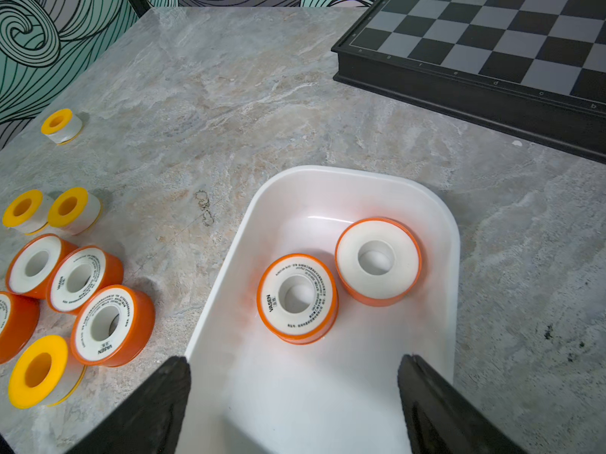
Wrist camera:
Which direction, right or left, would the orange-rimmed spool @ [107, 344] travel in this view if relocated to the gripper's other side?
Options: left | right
right

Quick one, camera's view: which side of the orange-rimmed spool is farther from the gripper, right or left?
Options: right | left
left

